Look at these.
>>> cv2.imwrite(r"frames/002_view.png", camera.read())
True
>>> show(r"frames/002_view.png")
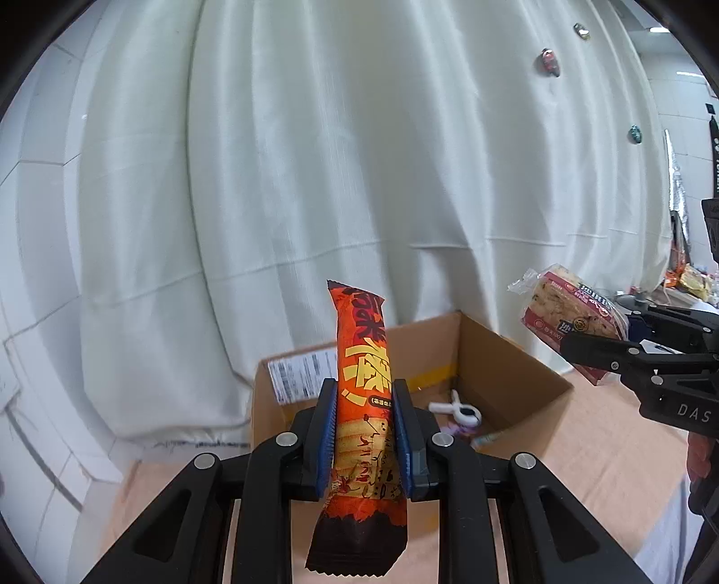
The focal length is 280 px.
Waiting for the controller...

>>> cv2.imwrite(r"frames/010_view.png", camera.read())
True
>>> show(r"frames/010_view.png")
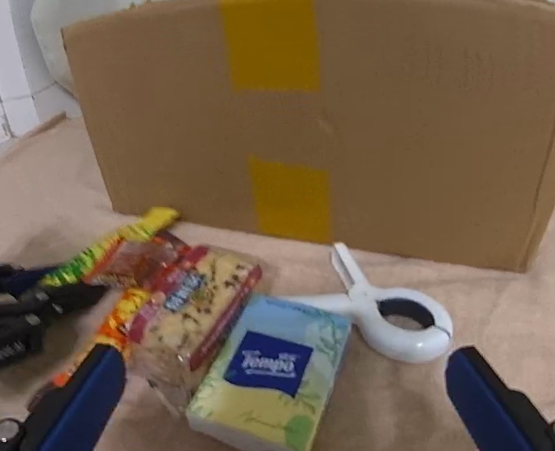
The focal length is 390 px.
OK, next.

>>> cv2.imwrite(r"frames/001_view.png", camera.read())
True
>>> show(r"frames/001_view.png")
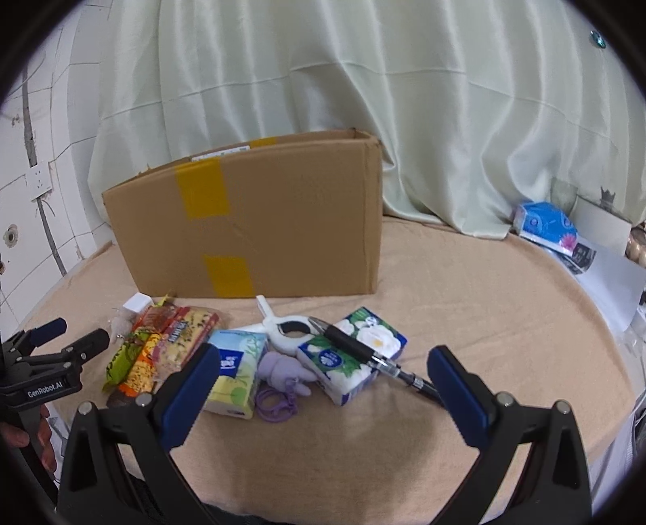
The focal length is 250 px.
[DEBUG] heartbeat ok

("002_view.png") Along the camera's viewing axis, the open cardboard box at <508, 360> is 345mm out.
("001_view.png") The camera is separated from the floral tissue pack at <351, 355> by 169mm.
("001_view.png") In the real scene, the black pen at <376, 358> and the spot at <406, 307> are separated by 104mm, point to point.
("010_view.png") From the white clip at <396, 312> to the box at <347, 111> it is 106mm.
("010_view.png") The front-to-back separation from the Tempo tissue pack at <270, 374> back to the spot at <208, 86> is 58mm.
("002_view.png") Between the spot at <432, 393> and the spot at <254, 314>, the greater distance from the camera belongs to the spot at <432, 393>.
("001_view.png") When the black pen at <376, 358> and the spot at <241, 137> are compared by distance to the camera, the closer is the black pen at <376, 358>.
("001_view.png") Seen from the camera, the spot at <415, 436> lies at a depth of 135mm.
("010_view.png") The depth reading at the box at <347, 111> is 190mm.
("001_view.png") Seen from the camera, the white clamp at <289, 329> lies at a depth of 224mm.
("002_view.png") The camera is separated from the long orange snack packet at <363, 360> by 119mm.
